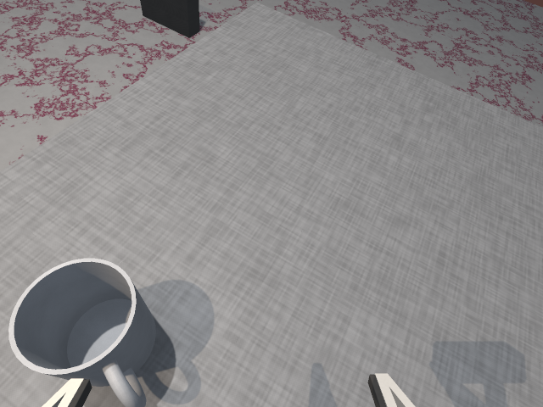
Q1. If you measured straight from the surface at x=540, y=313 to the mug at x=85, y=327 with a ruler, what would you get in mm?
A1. 520 mm

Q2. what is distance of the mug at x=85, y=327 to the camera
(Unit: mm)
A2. 306 mm

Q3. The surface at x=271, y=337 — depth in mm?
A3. 330 mm

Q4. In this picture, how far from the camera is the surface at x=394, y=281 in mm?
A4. 387 mm

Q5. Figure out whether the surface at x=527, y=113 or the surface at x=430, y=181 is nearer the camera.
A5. the surface at x=430, y=181

